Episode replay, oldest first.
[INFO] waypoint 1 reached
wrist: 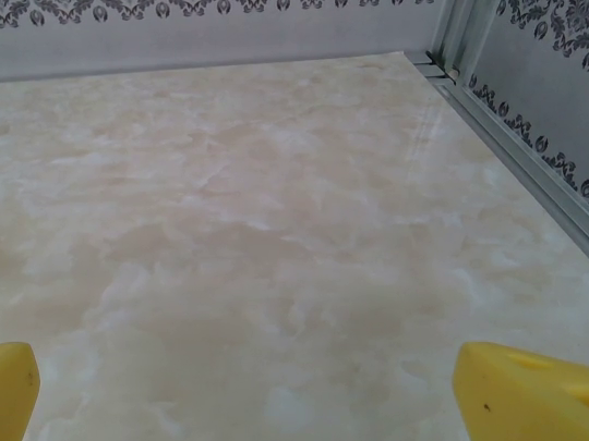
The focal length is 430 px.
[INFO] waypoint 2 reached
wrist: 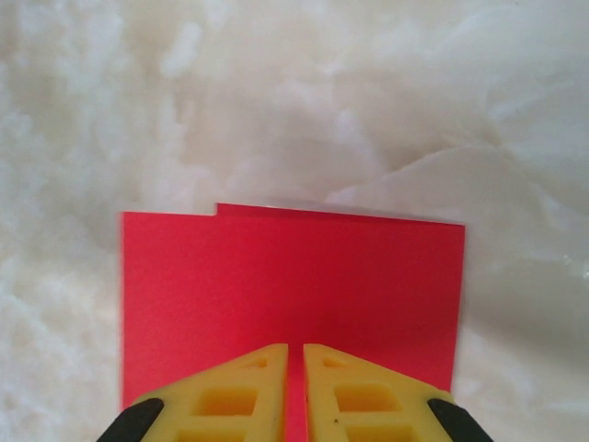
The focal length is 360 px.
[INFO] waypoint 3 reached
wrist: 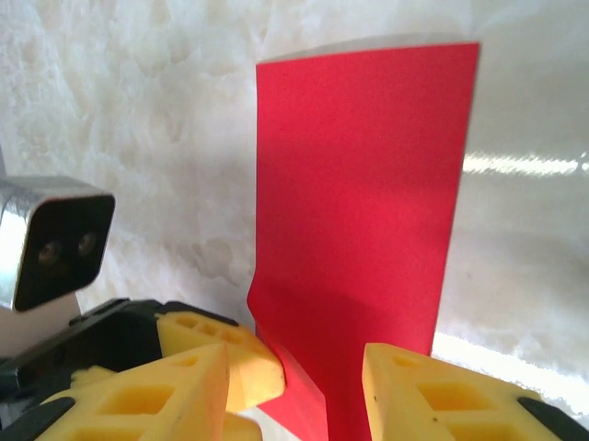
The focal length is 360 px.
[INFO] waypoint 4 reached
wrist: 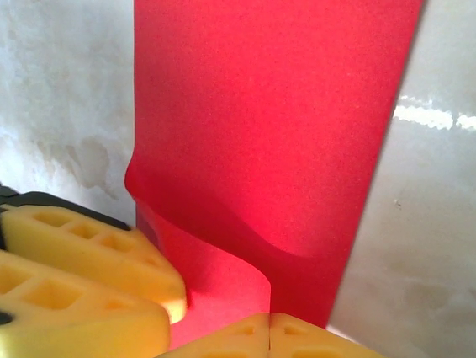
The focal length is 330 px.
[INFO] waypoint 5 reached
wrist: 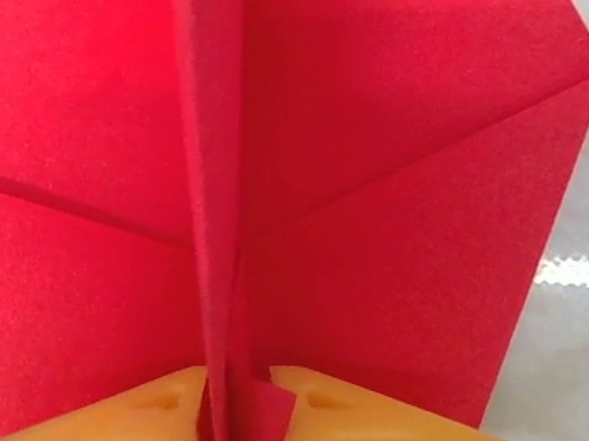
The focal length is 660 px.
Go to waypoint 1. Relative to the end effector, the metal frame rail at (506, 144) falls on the right.
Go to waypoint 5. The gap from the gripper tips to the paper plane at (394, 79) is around 5.1 centimetres.
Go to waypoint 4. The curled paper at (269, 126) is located 5.7 centimetres from the end effector's fingertips.
